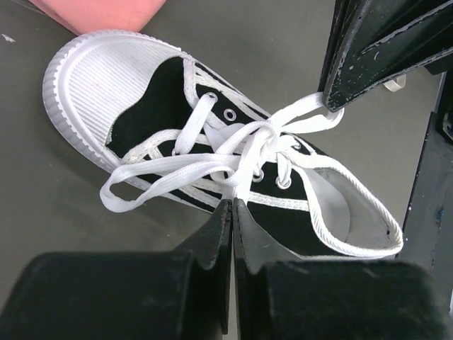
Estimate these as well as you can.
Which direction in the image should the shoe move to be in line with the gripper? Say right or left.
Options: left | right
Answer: right
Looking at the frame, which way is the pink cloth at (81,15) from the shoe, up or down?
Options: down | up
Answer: up
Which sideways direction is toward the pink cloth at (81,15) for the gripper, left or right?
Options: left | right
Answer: left
